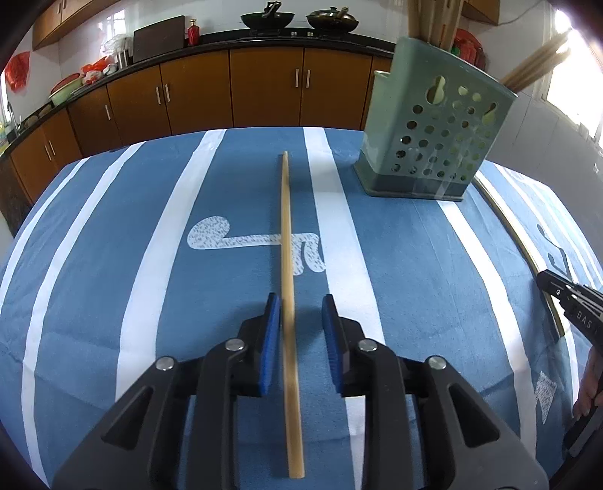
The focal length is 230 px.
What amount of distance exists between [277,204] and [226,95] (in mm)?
1202

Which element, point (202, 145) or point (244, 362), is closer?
point (244, 362)

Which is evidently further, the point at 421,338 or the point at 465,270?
the point at 465,270

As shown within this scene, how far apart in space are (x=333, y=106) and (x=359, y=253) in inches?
51.09

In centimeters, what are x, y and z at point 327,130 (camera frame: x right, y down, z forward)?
(3.7, -16.1, 29.3)

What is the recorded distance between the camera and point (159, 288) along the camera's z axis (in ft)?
0.434

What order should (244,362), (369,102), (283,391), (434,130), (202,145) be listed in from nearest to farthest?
(244,362), (283,391), (434,130), (202,145), (369,102)

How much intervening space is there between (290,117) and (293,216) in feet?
4.060

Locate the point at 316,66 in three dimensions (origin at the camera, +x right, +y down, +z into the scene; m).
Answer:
(0.085, -0.952, 0.956)

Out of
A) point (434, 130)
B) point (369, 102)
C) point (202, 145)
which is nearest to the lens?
point (434, 130)

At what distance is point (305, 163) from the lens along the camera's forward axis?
0.233 metres

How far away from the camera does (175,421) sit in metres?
0.048

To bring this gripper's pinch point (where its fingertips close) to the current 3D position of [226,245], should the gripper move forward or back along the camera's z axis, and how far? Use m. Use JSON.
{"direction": "forward", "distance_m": 0.028}

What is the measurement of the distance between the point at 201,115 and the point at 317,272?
1.326 metres

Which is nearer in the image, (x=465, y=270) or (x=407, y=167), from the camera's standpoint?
(x=465, y=270)

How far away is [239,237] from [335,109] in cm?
131.2

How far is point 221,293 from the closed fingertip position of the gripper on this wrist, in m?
0.049

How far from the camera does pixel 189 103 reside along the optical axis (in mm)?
1000

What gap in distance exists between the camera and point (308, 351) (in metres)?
0.117

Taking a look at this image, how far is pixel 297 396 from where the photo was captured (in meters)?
0.100

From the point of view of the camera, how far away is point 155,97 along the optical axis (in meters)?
0.904

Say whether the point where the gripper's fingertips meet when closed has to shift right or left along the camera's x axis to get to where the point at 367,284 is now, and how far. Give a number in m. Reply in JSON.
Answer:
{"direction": "right", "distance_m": 0.044}

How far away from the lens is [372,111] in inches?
6.88

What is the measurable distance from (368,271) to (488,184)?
294 mm

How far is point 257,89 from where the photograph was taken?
40.28 inches

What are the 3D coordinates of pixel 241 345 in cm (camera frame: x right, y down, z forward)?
(-2.2, 3.6, 7.7)

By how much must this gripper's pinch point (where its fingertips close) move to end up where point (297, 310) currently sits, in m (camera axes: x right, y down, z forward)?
(-0.001, 0.003, 0.001)
